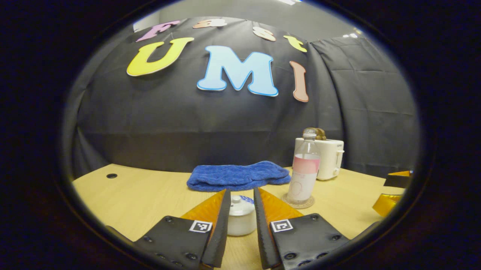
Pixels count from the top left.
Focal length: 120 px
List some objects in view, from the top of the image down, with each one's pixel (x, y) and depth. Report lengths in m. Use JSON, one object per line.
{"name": "blue letter M", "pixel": [258, 63], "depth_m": 0.510}
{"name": "white toaster", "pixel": [332, 151], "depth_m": 0.332}
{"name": "pink label bottle", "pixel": [306, 160], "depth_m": 0.218}
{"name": "blue towel", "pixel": [203, 178], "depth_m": 0.336}
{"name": "white ceramic jar", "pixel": [242, 220], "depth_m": 0.138}

